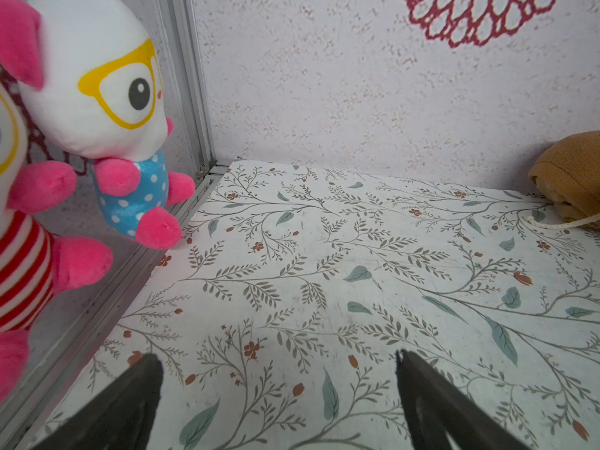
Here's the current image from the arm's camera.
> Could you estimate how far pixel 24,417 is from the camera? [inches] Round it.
7 in
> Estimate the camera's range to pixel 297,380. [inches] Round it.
8 in
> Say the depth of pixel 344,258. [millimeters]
290 mm
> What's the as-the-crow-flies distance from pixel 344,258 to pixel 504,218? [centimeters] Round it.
23 cm
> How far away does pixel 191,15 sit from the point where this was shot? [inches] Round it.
14 in
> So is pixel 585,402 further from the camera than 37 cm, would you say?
No
